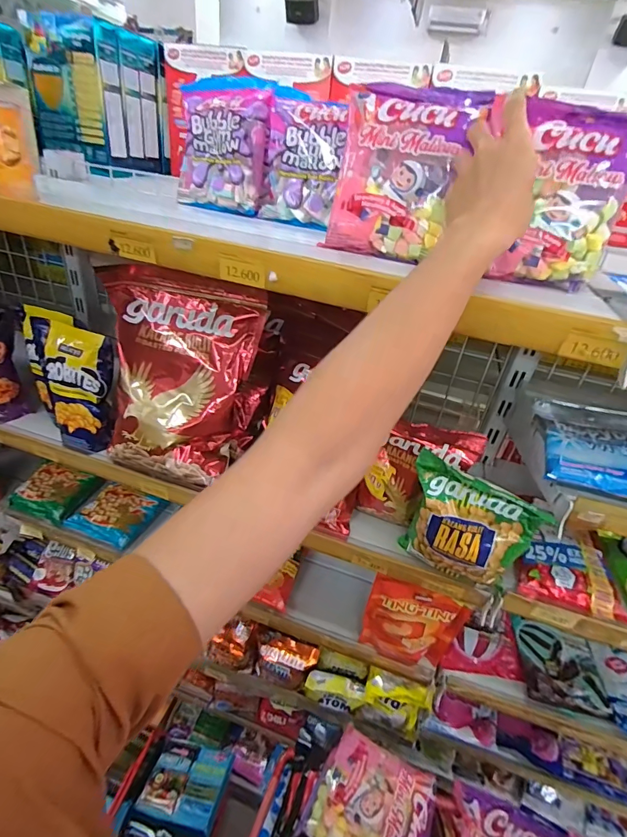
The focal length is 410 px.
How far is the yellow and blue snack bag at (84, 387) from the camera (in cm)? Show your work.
Edge pixels: (78, 327), (78, 450)
Real span: about 19.3 cm
Span in the image = 450 - 327 = 123 px
Distance from the camera = focal length * real span / span in the image = 410 * 19.3 / 123 = 64.3 cm
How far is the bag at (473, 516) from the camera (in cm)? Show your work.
Edge pixels: (419, 452), (548, 520)
Real span: about 17.9 cm
Span in the image = sqrt((548 - 419)^2 + (520 - 452)^2) = 146 px
Distance from the camera = focal length * real span / span in the image = 410 * 17.9 / 146 = 50.3 cm
